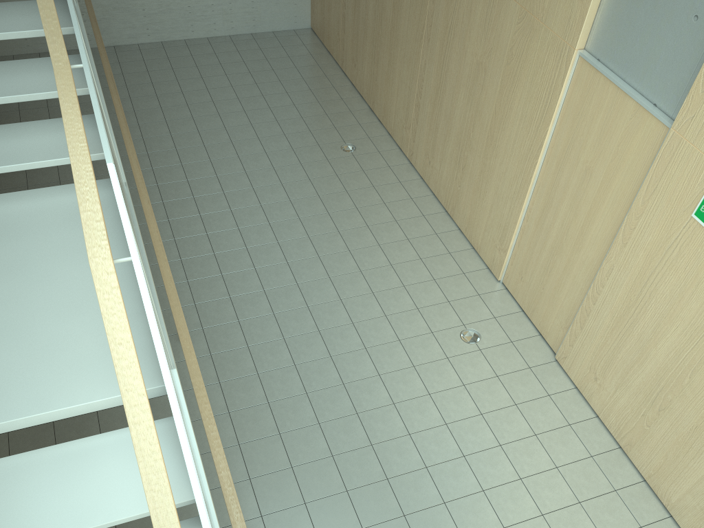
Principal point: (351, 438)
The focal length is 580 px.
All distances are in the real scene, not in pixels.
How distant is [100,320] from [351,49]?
21.3ft

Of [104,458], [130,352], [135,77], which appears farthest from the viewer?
[135,77]

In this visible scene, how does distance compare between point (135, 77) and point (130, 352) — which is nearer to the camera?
point (130, 352)

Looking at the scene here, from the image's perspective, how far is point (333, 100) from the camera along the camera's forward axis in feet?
24.8

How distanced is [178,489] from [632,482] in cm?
348

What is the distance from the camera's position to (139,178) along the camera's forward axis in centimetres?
490

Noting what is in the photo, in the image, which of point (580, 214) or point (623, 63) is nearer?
point (623, 63)

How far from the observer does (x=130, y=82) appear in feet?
24.7

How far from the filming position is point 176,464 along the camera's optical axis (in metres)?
2.69

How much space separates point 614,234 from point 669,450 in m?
1.60

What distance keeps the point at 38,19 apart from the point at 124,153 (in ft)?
9.31

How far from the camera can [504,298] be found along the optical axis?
5.59 m

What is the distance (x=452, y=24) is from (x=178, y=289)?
3.48 meters

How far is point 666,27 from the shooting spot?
3437 mm

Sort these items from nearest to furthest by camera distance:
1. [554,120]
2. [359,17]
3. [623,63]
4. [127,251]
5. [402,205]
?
[127,251], [623,63], [554,120], [402,205], [359,17]

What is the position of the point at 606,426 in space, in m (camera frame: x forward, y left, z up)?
(4.75, -2.07, 0.10)

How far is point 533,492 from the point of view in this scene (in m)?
4.38

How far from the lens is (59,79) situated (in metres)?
2.76

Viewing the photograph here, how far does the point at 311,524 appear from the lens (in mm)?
4130

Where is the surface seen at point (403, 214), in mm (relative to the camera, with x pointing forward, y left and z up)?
(6249, -548, 2396)

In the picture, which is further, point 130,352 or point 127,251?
point 127,251

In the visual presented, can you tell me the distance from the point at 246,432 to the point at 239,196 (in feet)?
10.2

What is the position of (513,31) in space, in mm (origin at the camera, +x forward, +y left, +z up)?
(4577, -1269, 3193)
